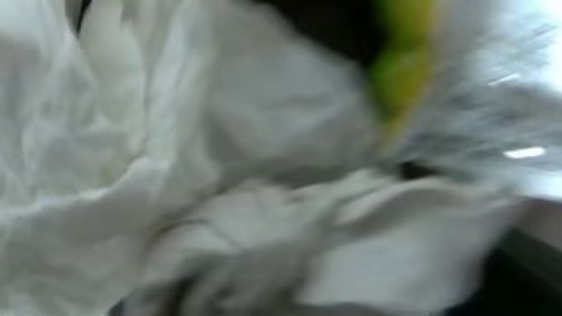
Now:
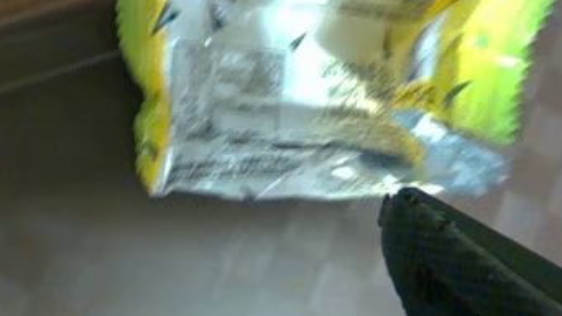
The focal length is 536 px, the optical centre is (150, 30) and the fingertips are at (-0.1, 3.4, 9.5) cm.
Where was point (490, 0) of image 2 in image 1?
out of view
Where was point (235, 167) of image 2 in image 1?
[492, 146]
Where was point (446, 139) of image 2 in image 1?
out of view
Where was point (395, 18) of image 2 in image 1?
out of view
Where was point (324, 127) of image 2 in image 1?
out of view
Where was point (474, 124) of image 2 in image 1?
out of view
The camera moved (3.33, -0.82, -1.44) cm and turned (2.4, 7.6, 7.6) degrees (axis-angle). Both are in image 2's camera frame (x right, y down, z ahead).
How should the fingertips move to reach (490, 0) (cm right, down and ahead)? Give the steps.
In image 1: out of view, so can't triangulate
Estimated depth ≈ 10.8 cm
Right of the camera = (x − centre x) × depth ÷ focal length = (490 − 150) × 10.8 ÷ 536 = 6.9 cm
Down from the camera = (y − centre y) × depth ÷ focal length = (0 − 30) × 10.8 ÷ 536 = -0.6 cm
From the fingertips = (right, down, depth) − fingertips = (6.9, -0.6, 10.8) − (-0.1, 3.4, 9.5) = (7.0, -4.0, 1.3) cm
Between the fingers? no
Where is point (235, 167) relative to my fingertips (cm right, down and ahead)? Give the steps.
In image 1: (492, 146)
Lens distortion: small
With the camera's turn undone = (492, 146) rotated by (-2.4, -7.6, -7.6) degrees = (414, 121)
Parallax in x = 414 − 235 = 179 px
Pixels from centre = 414 − 150 = 264 px
Depth = (focal length × move right − pixels from centre × move ahead) ÷ parallax = (536 × 3.33 − 264 × (-1.44)) ÷ 179 = (1784.88 − (-380.16)) ÷ 179 = 2165.04 ÷ 179 = 12.1 cm
Right of the camera = (x − centre x) × depth ÷ focal length = (235 − 150) × 12.1 ÷ 536 = 1.9 cm
Down from the camera = (y − centre y) × depth ÷ focal length = (167 − 30) × 12.1 ÷ 536 = 3.1 cm
From the fingertips = (right, down, depth) − fingertips = (1.9, 3.1, 12.1) − (-0.1, 3.4, 9.5) = (2.0, -0.3, 2.6) cm
Between the fingers? no
